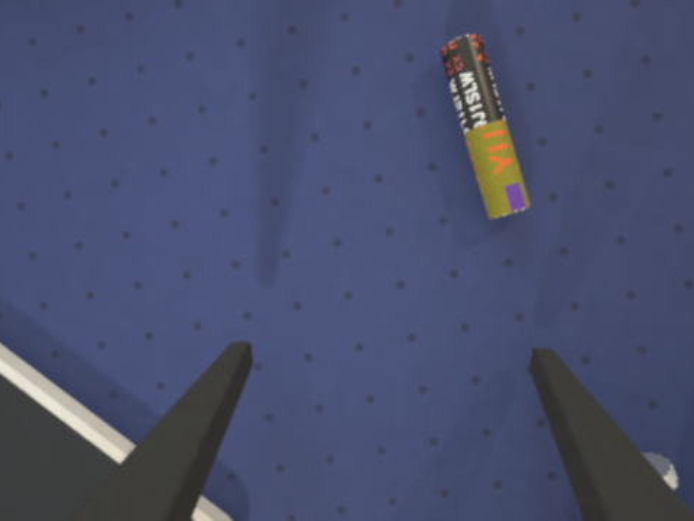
Input: What's the camera's distance to the point at (143, 317)?
a: 79 mm b: 25 mm c: 143 mm d: 44 mm
Output: c
Input: Seen from the camera, which is farther off, the point at (681, 151) or the phone seen at (6, 433)?
a: the point at (681, 151) b: the phone seen at (6, 433)
Output: b
Input: How much distance lies between the point at (537, 84) and the point at (307, 198), point to point?
a: 279 mm b: 67 mm c: 173 mm d: 108 mm
Output: b
Input: Give me the range from the camera to the point at (307, 198).
a: 93 mm b: 134 mm c: 192 mm d: 65 mm
Output: b
Input: Checking: how far is the point at (294, 306) from my camera right now?
a: 136 mm b: 290 mm
Output: a
